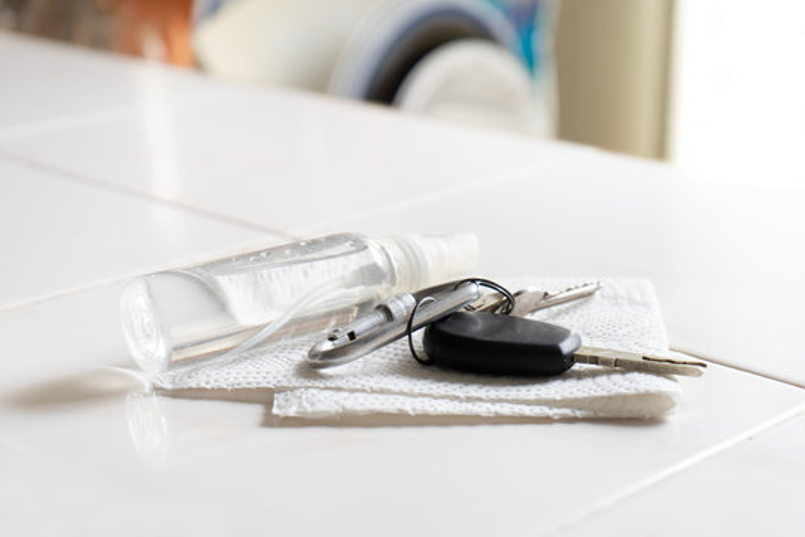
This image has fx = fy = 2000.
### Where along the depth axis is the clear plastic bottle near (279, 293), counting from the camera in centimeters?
roughly 52.9 centimeters

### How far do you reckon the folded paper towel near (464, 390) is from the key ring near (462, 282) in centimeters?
roughly 4.1 centimeters

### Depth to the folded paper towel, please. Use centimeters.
roughly 49.6 centimeters

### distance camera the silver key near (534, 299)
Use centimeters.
roughly 54.3 centimeters

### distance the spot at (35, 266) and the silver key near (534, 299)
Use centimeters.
roughly 17.3 centimeters

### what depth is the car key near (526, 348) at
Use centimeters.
roughly 49.7 centimeters

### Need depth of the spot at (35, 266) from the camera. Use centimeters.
roughly 62.7 centimeters

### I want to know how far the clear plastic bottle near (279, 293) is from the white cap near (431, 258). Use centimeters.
roughly 4.8 centimeters

